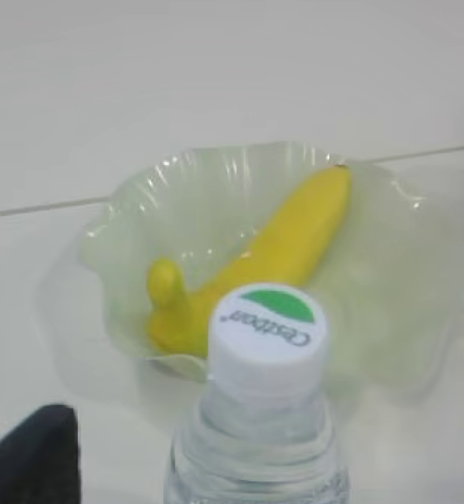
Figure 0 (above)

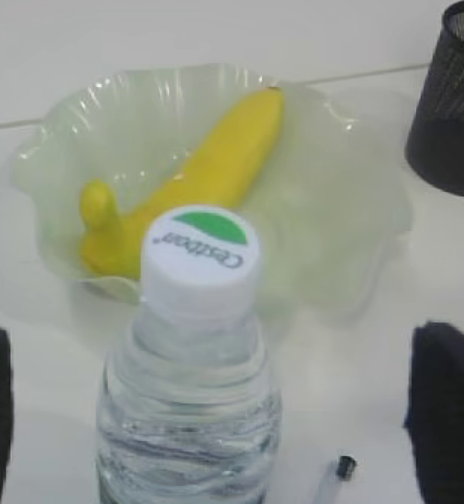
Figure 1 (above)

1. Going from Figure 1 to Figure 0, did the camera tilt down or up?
Up.
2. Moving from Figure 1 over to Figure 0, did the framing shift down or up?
Up.
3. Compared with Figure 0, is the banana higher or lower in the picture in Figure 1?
Higher.
